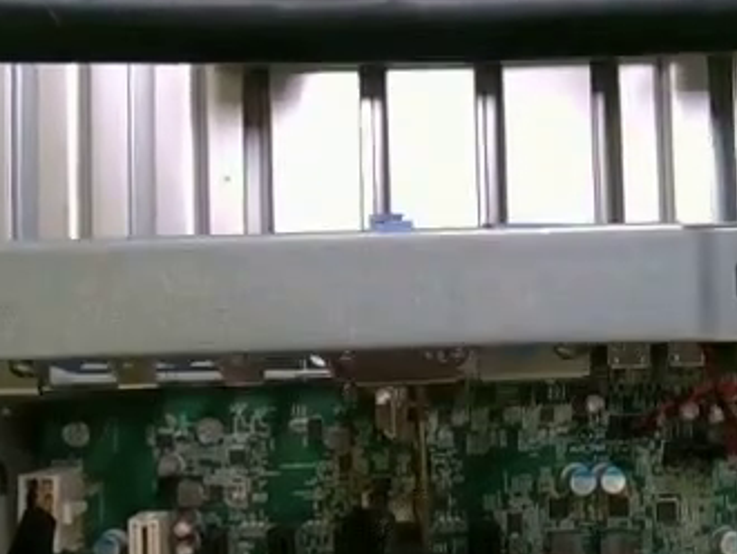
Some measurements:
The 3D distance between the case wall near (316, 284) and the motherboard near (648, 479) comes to 0.185 m.
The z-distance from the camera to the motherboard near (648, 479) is 0.269 m.
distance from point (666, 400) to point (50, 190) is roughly 0.212 m
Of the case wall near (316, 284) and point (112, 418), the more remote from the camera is point (112, 418).
